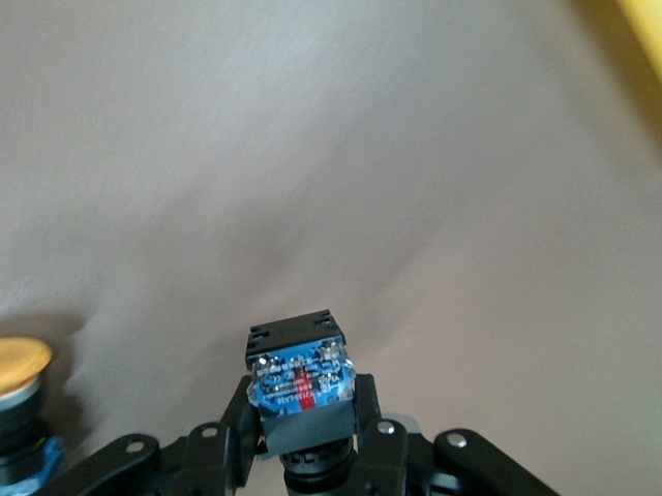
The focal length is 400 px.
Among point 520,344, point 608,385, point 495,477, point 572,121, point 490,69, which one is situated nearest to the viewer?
point 495,477

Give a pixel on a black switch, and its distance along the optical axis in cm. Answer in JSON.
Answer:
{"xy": [301, 384], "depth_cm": 13.3}

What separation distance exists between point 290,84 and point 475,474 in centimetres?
17.9

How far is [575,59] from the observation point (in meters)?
0.240

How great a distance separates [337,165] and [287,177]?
0.028 m

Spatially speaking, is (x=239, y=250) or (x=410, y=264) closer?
(x=239, y=250)

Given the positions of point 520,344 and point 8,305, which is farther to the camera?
point 520,344

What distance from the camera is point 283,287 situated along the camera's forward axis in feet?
0.713

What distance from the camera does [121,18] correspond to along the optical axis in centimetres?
17.2

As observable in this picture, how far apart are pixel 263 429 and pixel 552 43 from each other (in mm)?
259

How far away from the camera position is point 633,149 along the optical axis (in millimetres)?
267

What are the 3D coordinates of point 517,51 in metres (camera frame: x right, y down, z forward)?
(0.106, -0.115, 0.229)

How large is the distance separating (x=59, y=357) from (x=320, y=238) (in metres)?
0.141

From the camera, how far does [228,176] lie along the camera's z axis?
19.8 centimetres

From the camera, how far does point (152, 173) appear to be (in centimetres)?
18.8

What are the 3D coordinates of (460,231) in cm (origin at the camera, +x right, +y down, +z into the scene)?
(7.7, -1.1, 24.2)

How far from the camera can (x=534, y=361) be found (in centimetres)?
28.0

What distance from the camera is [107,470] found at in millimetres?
97
